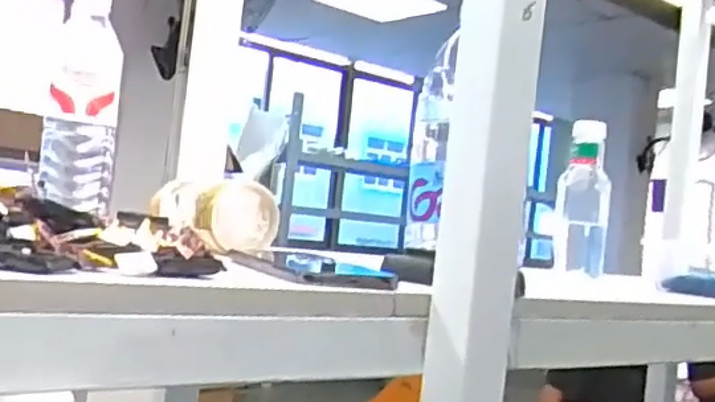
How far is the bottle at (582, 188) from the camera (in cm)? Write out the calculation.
Opposite edges: (590, 119), (576, 270)
True span ≈ 20.0 cm
Apparent span = √((590 − 576)² + (270 − 119)²) = 152 px
Focal length ≈ 760 px
Distance from the camera = focal length × true span ÷ apparent span = 760 × 20.0 ÷ 152 = 100.0 cm
